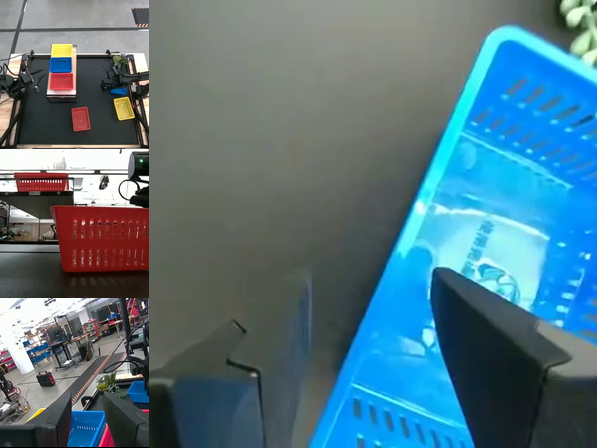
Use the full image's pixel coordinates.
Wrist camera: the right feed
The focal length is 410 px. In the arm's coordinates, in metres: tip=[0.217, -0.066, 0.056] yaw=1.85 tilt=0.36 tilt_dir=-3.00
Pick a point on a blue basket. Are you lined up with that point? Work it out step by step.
Blue basket: at (570, 249)
Where the gripper would land: (359, 265)
Offset right in the picture ~ 0.099 m
Offset up in the picture ~ 0.008 m
Picture right, in the arm's axes = (cos(yaw), sin(yaw)) = (cos(1.85), sin(1.85)) = (-0.276, 0.961)
Picture up, in the arm's axes = (-sin(yaw), cos(yaw)) = (-0.961, -0.276)
Move = offset right * picture right + offset up * picture up = 0.099 * (-0.276, 0.961) + 0.008 * (-0.961, -0.276) = (-0.035, 0.093) m
New position = tip + move = (0.217, -0.066) + (-0.035, 0.093) = (0.182, 0.027) m
Length of the move = sqrt((-0.035)**2 + 0.093**2) = 0.099 m
Lined up (within 0.02 m)? 0.099 >= 0.02, so no
